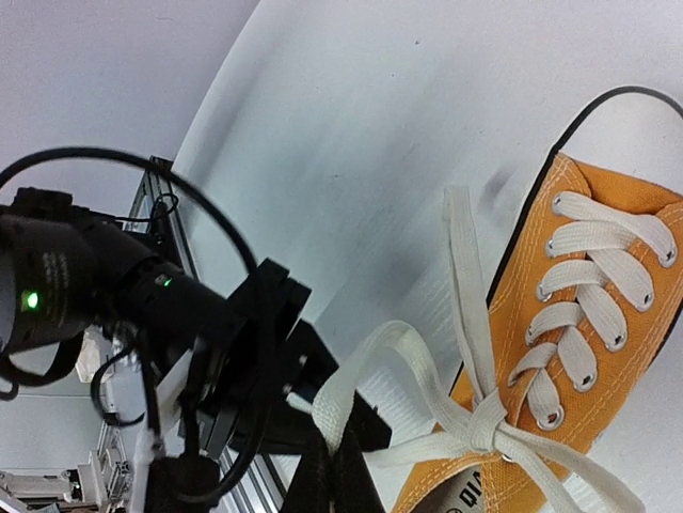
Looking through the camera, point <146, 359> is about 0.152 m away.
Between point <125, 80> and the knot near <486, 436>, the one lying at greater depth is point <125, 80>.
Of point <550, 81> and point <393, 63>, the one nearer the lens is point <550, 81>.
